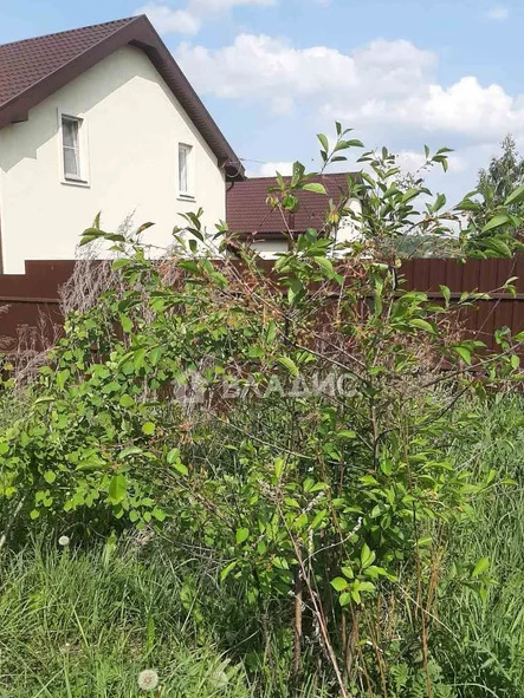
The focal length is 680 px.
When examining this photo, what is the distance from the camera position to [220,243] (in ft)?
7.59

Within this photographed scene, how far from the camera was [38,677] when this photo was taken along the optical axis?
2150 millimetres

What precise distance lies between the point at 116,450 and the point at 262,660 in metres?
0.91

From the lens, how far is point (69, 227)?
548 inches

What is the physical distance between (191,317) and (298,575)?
104 centimetres

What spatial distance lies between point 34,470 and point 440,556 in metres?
1.72

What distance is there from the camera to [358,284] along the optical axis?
218 cm

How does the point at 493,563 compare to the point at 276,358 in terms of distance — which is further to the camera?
the point at 493,563

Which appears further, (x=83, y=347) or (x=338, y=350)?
(x=83, y=347)

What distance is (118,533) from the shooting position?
3420 mm

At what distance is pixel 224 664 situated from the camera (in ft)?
7.06

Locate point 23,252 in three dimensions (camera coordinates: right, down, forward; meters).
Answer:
(-4.45, -1.80, 12.80)

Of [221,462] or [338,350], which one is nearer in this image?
[338,350]

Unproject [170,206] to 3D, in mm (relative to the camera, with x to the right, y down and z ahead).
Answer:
(-2253, -3533, 17045)

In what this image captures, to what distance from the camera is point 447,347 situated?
192 cm

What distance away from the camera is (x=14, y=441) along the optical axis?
276cm

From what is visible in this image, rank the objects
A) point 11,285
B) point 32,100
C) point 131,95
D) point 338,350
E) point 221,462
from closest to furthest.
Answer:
point 338,350 < point 221,462 < point 11,285 < point 32,100 < point 131,95

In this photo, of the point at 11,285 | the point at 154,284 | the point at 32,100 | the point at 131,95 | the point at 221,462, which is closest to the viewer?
the point at 154,284

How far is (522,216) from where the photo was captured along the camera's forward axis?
6.03 feet

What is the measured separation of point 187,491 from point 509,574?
1365 millimetres

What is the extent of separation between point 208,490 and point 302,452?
34cm

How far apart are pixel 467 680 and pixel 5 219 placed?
39.7 ft

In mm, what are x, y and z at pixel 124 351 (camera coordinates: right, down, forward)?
(-578, 11, 2869)
